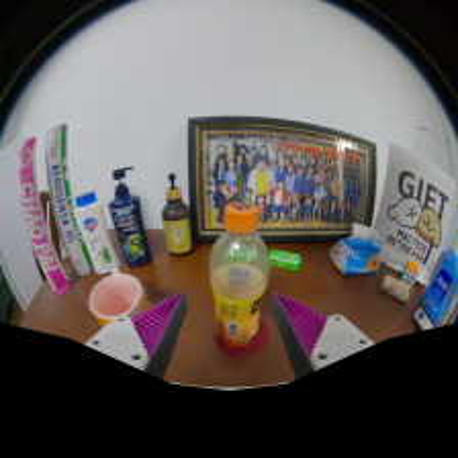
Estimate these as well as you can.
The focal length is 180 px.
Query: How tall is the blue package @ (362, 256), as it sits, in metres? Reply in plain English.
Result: It stands 0.080m high.
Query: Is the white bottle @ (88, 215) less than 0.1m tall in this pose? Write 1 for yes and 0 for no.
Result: 0
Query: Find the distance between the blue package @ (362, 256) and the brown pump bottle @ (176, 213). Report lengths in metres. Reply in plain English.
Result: Best guess: 0.475m.
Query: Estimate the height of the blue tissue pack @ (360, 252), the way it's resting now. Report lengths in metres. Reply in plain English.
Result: It's 0.105m tall.
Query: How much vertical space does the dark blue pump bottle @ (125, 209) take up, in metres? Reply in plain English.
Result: It stands 0.199m high.
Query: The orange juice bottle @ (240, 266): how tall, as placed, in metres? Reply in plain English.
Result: I'd say 0.216m.
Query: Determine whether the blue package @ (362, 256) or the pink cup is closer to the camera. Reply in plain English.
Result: The pink cup is nearer.
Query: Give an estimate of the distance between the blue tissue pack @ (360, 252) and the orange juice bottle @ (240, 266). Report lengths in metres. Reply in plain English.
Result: 0.372m or so.
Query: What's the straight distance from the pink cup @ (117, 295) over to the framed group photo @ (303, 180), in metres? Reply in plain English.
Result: About 0.521m.
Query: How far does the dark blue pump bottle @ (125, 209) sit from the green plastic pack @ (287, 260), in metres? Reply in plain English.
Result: Estimated: 0.387m.
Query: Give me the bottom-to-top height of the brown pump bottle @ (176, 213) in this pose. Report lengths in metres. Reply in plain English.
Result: It's 0.169m tall.
